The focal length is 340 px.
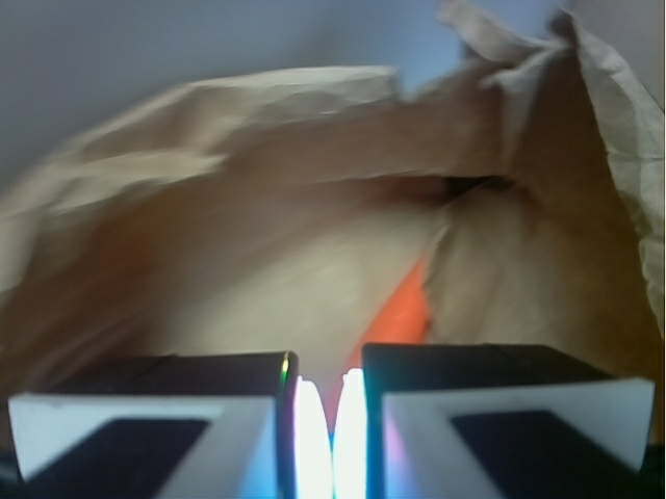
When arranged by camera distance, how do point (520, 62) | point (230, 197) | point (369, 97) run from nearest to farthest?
point (520, 62) → point (369, 97) → point (230, 197)

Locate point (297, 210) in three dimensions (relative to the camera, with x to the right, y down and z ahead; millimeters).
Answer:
(-10, -22, 172)

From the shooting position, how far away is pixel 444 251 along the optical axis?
16.5cm

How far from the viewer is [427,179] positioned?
0.575ft

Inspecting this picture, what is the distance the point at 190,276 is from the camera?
167 mm

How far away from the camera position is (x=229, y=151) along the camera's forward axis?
10.7 centimetres

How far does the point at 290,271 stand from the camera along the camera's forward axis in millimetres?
175

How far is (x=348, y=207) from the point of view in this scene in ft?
0.579

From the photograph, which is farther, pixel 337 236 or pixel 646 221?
pixel 337 236

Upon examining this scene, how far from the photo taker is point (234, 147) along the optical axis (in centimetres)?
10.6

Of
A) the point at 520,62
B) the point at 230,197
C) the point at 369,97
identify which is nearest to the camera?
the point at 520,62

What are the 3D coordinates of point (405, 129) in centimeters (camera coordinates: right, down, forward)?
(2.8, -3.9, 10.5)

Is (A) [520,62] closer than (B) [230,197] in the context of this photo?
Yes

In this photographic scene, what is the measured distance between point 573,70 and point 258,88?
0.243 feet

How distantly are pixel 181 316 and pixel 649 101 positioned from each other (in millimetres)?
184

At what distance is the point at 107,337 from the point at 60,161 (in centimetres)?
10.6

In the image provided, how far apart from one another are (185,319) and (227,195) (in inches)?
2.56

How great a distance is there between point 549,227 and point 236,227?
14.6 centimetres

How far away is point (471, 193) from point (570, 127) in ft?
0.283

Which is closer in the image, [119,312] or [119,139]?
[119,139]

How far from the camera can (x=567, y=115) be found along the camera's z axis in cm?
8.0

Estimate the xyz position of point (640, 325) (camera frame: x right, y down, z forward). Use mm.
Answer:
(135, 30, 130)

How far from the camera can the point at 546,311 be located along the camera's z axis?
0.158 meters
